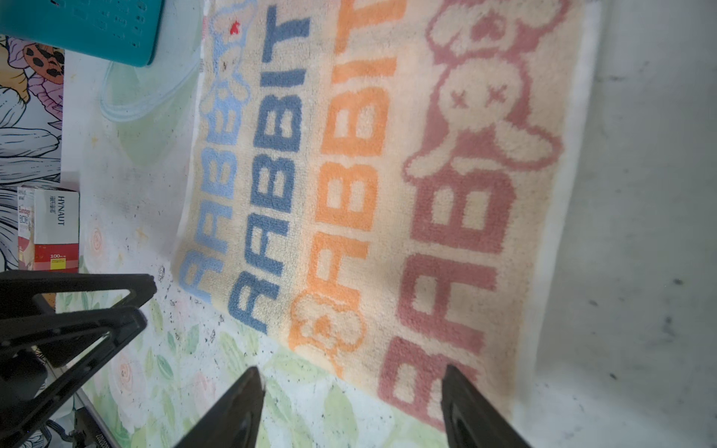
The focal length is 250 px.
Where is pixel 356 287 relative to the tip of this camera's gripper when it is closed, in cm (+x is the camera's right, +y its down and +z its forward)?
(0.4, -2.4, 4.8)

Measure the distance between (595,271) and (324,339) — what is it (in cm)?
13.4

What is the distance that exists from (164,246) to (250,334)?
14.9cm

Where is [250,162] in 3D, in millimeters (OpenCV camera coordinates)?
(-73, -51, 182)

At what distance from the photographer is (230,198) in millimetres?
196

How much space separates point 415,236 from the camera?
126 mm

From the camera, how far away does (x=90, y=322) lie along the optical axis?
13.3 cm

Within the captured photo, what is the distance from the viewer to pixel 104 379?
14.06 inches

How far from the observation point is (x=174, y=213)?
25.4cm

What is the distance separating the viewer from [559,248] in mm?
105

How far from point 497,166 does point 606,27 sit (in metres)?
0.06

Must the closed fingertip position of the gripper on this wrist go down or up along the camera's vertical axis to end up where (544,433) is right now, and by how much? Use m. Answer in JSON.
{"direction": "down", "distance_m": 0.030}

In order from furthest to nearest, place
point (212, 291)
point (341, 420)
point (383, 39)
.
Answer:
point (212, 291), point (341, 420), point (383, 39)

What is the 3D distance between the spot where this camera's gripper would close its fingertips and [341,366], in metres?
0.06

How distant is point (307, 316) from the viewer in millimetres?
159

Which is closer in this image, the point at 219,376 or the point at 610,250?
the point at 610,250

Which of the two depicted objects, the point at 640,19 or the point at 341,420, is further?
the point at 341,420

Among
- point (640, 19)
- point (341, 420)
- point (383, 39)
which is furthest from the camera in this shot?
point (341, 420)

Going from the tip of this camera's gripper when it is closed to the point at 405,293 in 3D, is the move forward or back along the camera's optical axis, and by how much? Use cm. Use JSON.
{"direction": "forward", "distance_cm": 3.6}

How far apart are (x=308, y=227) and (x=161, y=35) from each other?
0.28 m

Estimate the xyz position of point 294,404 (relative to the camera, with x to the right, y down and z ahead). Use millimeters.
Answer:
(-40, 112, 179)

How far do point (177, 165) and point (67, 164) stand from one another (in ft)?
1.14

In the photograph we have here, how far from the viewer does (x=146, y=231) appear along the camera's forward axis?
284mm

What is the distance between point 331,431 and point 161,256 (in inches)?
9.43

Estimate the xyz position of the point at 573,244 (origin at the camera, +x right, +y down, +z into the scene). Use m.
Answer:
(0.091, 0.003, 0.103)

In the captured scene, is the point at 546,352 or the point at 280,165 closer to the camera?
the point at 546,352

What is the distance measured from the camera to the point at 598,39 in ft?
0.32
